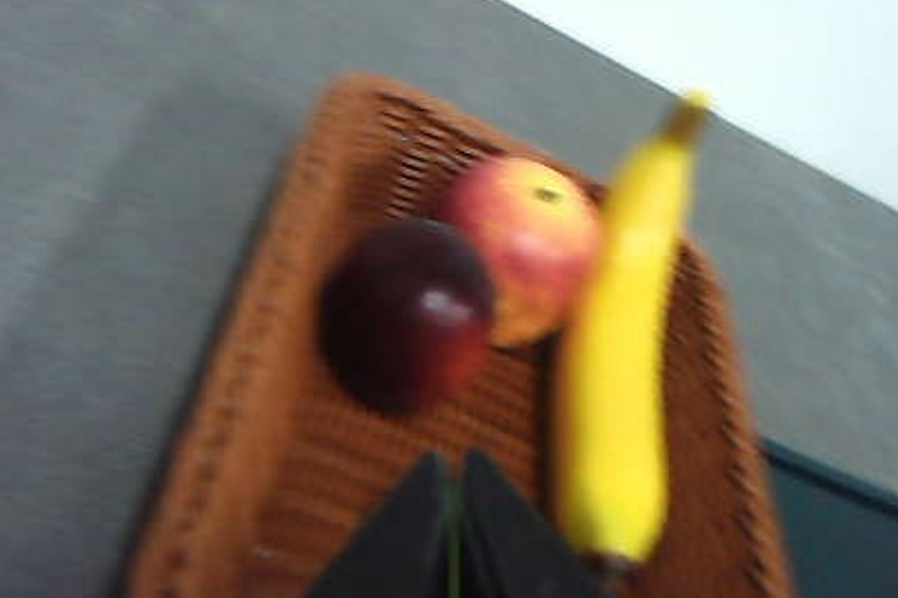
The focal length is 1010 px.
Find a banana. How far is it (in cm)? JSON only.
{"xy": [607, 436], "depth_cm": 35.5}
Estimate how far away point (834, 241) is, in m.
0.727
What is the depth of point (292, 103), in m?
0.495
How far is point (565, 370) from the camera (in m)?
0.385
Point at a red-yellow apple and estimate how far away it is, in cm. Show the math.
Location: (530, 221)
Opposite edges: (492, 159), (564, 319)
Span in pixels = sqrt((564 - 492)^2 + (319 - 159)^2) = 175 px
Real span: about 6.9 cm
Depth = focal length * real span / span in pixels = 1010 * 6.9 / 175 = 39.8 cm
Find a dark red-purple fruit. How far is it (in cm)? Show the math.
Location: (405, 303)
Opposite edges: (406, 221), (406, 410)
Span in pixels = 410 - 221 = 189 px
Real span: about 6.6 cm
Depth = focal length * real span / span in pixels = 1010 * 6.6 / 189 = 35.3 cm
